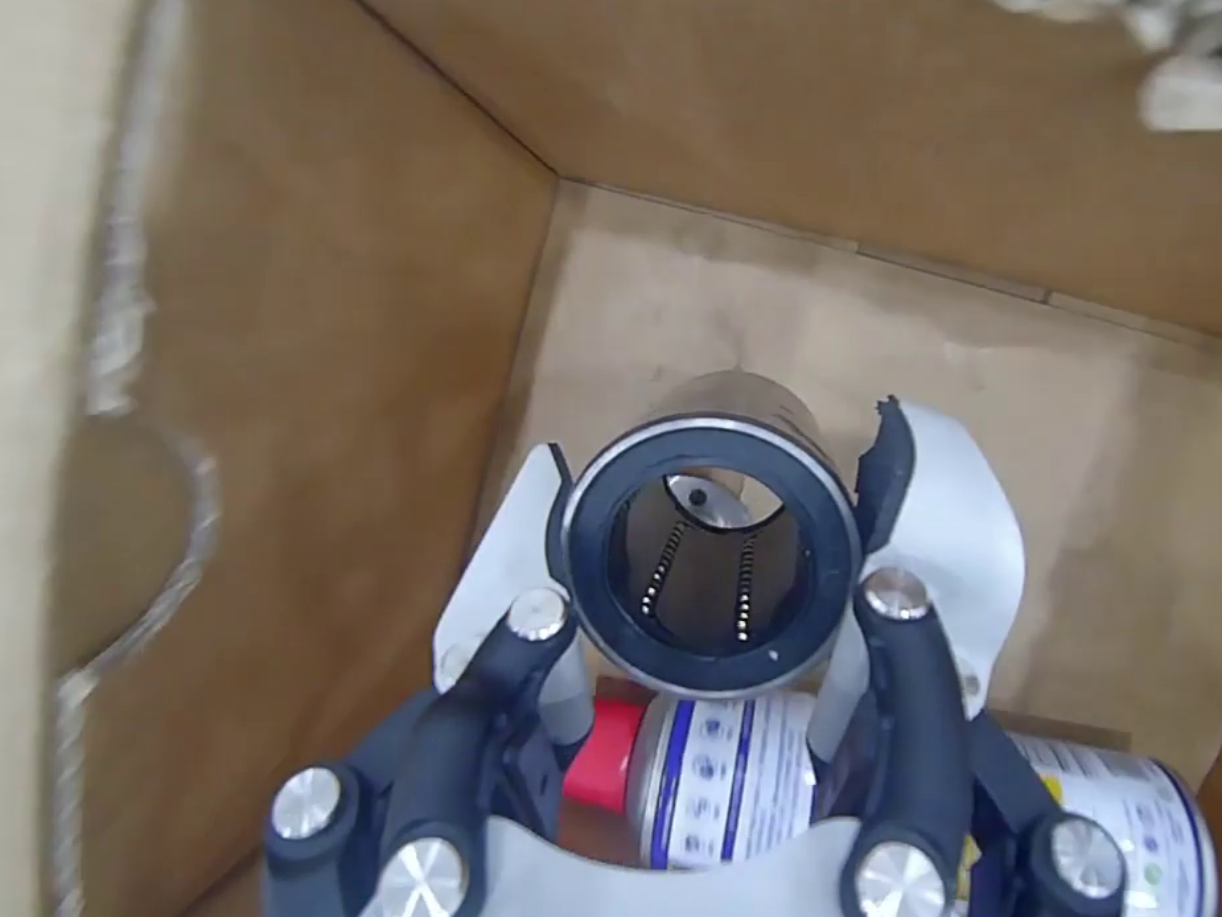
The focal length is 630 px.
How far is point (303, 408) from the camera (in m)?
0.14
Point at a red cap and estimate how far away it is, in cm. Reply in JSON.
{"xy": [597, 776], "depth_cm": 20.3}
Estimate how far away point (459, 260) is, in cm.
18.4
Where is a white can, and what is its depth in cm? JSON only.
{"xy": [1131, 796], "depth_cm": 17.2}
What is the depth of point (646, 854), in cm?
18.3
